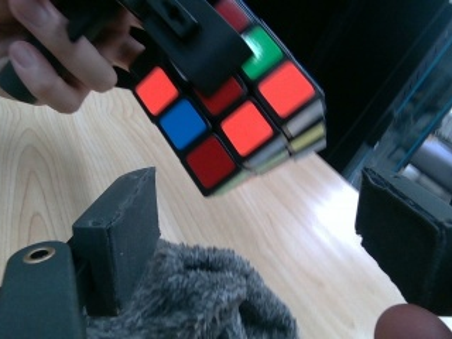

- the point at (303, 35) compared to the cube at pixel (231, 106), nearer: The cube at pixel (231, 106)
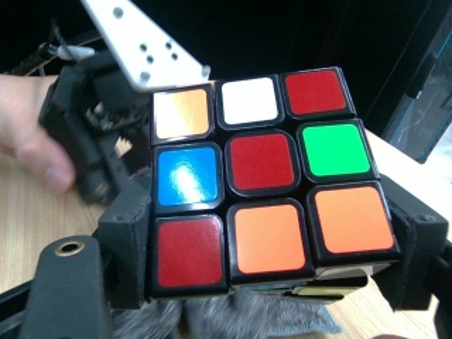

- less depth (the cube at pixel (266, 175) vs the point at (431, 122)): The cube at pixel (266, 175)
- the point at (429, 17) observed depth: 44.0 inches
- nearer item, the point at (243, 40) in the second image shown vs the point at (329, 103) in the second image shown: The point at (329, 103) in the second image shown
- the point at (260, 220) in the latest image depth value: 3.0 inches
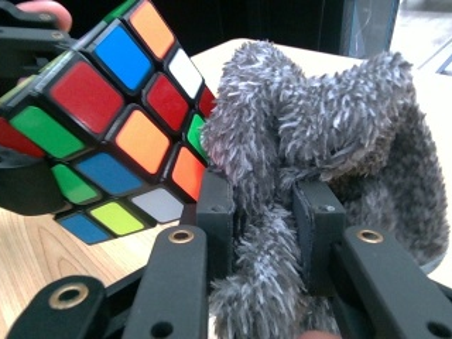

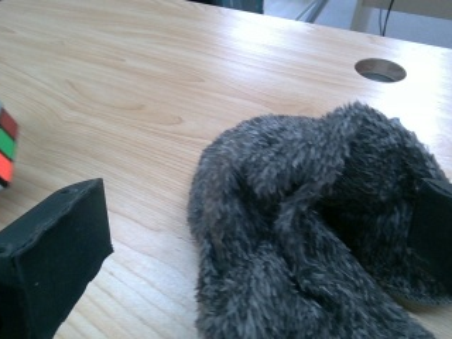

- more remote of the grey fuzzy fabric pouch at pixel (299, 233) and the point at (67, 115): The point at (67, 115)
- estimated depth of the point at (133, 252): 6.9 inches
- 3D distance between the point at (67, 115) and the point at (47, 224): 9.2 inches
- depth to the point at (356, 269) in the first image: 13.2 inches
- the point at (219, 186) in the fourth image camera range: 4.9 inches
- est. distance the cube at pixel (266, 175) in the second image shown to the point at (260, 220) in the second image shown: 0.5 inches
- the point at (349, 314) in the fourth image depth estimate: 4.4 inches
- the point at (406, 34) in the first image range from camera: 45.5 inches
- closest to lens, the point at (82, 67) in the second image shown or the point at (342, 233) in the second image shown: The point at (342, 233) in the second image shown
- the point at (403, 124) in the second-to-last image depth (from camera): 3.5 inches
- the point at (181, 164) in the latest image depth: 8.8 inches
